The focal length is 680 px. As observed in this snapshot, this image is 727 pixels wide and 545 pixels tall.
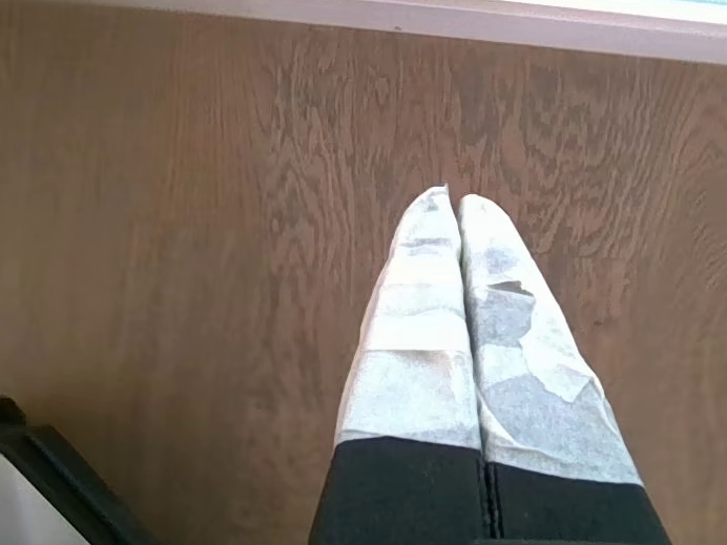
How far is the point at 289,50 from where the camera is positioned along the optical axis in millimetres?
700

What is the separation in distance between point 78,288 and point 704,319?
0.627m

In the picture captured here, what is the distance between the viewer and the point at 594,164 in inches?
27.21

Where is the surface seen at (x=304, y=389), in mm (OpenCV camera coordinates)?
(-57, 112, 661)

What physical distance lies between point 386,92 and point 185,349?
0.327 metres

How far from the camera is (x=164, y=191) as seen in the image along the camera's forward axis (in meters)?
0.682

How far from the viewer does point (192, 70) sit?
69.7 centimetres

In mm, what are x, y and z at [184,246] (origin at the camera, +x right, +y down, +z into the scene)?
(-177, -26, 675)

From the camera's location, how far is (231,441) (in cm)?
65.4

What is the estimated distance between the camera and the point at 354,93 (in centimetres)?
69.6

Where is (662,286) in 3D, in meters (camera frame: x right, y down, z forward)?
(0.305, 0.014, 0.679)

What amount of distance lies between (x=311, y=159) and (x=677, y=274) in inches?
15.46

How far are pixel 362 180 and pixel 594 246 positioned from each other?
24.5 centimetres

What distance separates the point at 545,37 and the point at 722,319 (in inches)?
13.53

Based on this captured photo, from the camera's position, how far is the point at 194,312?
2.191 feet

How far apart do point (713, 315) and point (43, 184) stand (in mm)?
690

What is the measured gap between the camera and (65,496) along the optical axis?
0.408m

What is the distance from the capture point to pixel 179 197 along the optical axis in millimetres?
681
